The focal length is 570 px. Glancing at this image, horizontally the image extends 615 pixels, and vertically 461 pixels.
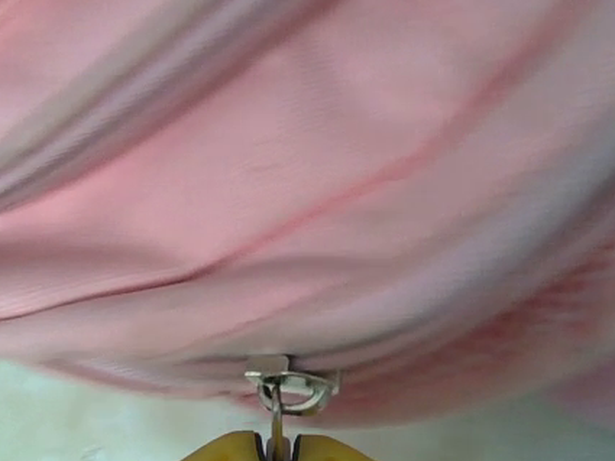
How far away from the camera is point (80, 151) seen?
0.335 feet

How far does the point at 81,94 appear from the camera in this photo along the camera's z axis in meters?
0.097

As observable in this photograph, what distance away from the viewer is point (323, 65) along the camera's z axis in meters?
0.100

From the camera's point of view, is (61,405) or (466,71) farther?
(61,405)

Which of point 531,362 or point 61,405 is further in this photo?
point 61,405

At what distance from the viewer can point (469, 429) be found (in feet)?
0.464

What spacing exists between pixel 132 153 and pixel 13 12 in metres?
0.031

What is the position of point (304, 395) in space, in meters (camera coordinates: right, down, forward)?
(-0.001, 0.031, 0.105)

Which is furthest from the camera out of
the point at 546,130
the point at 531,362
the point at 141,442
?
the point at 141,442

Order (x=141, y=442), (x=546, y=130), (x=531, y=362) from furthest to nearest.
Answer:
(x=141, y=442) > (x=531, y=362) > (x=546, y=130)

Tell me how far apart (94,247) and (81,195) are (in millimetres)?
10

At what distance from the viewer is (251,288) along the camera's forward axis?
0.333ft

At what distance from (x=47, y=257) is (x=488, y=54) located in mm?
89

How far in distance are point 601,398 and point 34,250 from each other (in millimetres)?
129

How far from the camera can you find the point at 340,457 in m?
0.080

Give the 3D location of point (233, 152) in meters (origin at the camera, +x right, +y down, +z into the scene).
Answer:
(-0.013, -0.014, 0.103)

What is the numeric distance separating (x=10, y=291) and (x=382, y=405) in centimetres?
8.3

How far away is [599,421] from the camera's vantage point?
0.135 metres

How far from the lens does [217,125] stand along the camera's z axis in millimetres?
103

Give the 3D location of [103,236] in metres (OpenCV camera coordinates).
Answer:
(-0.039, 0.001, 0.108)

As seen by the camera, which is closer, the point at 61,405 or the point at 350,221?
the point at 350,221

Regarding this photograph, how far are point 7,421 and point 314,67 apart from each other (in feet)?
0.475

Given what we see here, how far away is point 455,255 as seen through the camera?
0.095m
